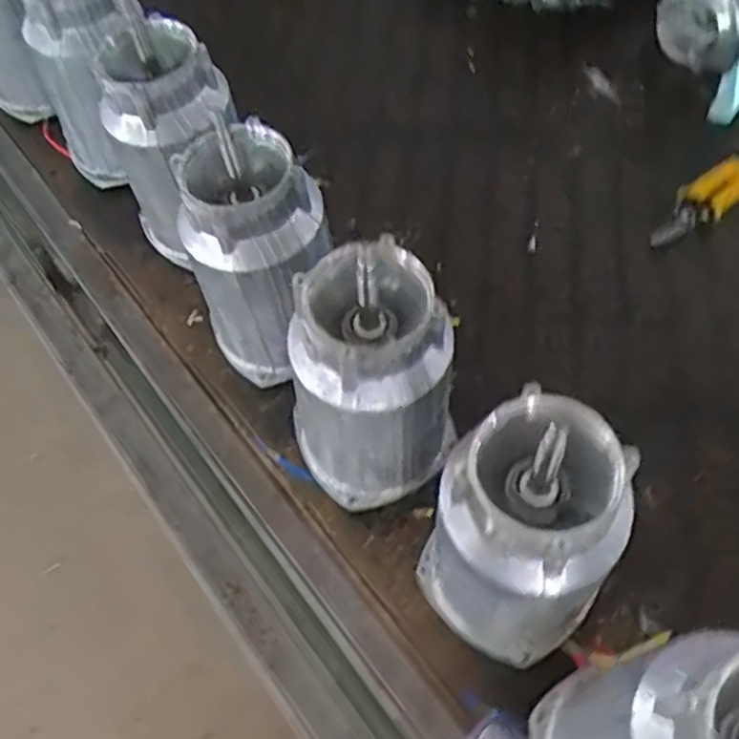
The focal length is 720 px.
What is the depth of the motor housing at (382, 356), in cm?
55.9
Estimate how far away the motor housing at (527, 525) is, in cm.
49.8
